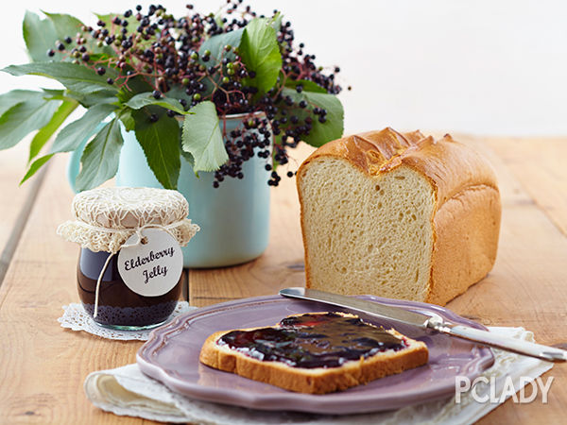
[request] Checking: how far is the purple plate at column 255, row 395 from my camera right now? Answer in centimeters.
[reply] Roughly 59.7 cm
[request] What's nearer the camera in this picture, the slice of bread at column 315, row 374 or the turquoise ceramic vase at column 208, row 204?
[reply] The slice of bread
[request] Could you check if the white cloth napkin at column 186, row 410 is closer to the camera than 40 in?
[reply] Yes
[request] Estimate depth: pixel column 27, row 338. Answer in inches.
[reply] Roughly 28.8 in
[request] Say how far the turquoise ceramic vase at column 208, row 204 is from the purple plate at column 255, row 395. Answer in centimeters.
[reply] Roughly 28.7 cm
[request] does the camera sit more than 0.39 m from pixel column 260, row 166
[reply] Yes
